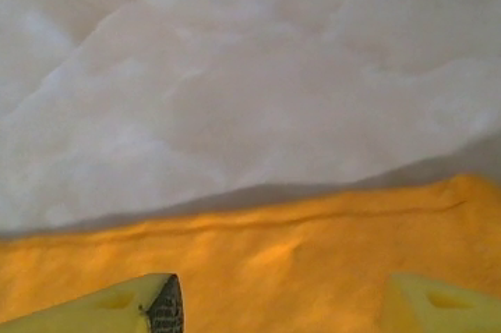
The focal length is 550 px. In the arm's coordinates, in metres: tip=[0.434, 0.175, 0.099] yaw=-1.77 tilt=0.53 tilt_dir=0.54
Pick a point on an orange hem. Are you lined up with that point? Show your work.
Orange hem: pixel (320, 234)
Where the gripper would land: (375, 190)
Offset right in the picture: about -0.017 m
Offset up in the picture: about -0.016 m
Picture right, in the arm's axes = (cos(yaw), sin(yaw)) = (cos(-1.77), sin(-1.77)) = (-0.198, -0.980)
Picture up, in the arm's axes = (-sin(yaw), cos(yaw)) = (0.980, -0.198)
Move = offset right * picture right + offset up * picture up = -0.017 * (-0.198, -0.980) + (-0.016) * (0.980, -0.198) = (-0.012, 0.020) m
New position = tip + move = (0.434, 0.175) + (-0.012, 0.020) = (0.422, 0.195) m
Length of the move = sqrt((-0.012)^2 + 0.020^2) = 0.023 m
Lined up (within 0.02 m)? 0.023 >= 0.02, so no
